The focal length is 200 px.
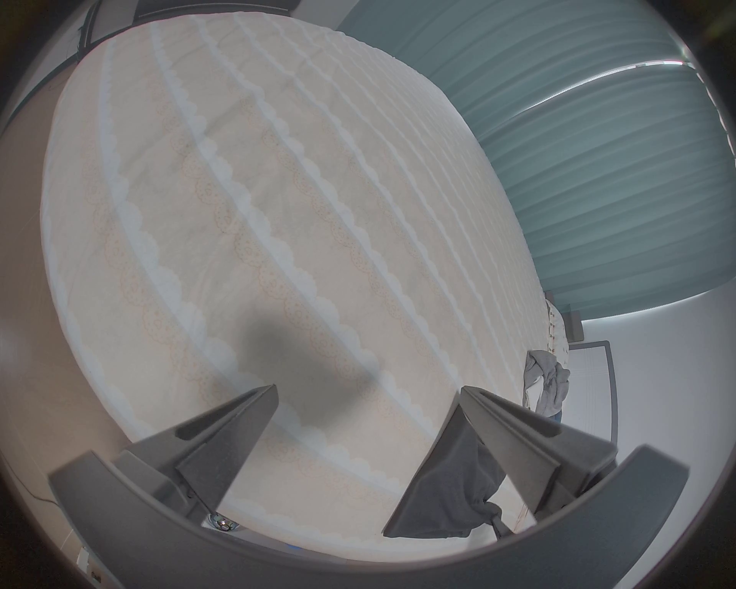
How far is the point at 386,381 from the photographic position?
175 mm

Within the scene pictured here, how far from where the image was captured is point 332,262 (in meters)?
0.17

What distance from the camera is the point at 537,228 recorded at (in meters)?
1.13

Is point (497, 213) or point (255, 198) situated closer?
point (255, 198)

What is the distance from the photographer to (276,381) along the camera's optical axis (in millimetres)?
119

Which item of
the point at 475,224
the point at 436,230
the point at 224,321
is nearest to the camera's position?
the point at 224,321

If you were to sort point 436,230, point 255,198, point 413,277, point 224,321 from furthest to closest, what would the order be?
point 436,230 > point 413,277 > point 255,198 > point 224,321

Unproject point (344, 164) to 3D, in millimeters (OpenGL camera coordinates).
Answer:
(-24, 143, -196)

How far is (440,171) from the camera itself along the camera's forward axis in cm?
34.6

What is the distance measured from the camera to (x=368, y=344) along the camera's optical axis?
0.17 m

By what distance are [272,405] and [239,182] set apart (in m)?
0.16

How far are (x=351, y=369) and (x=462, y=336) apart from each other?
0.19m

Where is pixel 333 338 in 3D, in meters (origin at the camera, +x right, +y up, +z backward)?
(-0.026, -0.035, -0.152)

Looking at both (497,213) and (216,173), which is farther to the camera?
(497,213)

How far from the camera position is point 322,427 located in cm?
13.0

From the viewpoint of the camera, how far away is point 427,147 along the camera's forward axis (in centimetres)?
34.4

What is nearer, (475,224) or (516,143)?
(475,224)

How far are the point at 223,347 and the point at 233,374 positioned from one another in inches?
0.70

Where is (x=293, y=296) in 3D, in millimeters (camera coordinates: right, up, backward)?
(-53, -2, -140)

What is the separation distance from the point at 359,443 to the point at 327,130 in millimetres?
324

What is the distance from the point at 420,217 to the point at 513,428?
259 mm

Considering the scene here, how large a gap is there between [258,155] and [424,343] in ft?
0.82

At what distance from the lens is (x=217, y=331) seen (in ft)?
0.34
